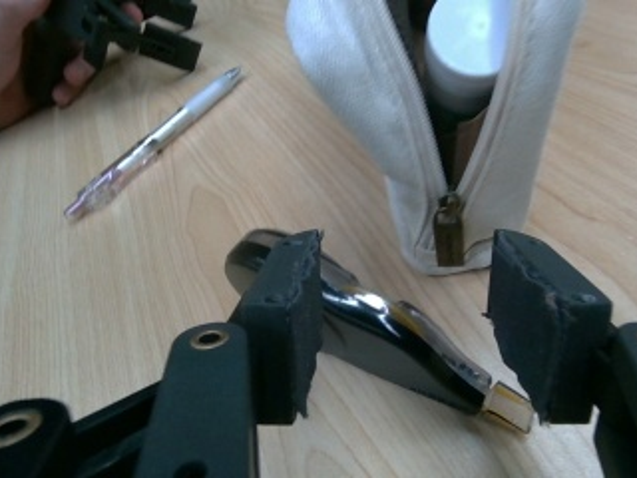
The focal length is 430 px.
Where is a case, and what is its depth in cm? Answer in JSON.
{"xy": [369, 120], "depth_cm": 11.5}
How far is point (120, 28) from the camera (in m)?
0.292
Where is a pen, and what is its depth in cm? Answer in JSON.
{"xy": [156, 144], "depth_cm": 26.2}
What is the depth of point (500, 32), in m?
0.104
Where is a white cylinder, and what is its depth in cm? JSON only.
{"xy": [462, 46], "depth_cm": 10.6}
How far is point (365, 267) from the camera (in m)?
0.173
